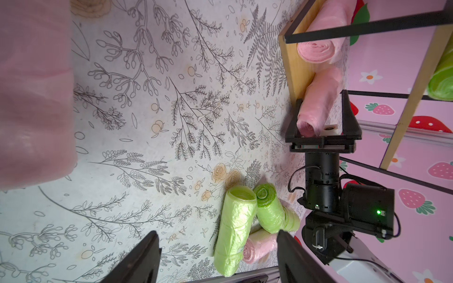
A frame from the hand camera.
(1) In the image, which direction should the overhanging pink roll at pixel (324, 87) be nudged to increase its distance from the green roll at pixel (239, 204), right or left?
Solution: right
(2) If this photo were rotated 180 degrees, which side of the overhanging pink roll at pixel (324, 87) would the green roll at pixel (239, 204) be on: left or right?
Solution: right
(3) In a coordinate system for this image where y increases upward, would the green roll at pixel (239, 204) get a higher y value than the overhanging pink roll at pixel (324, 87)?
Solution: no
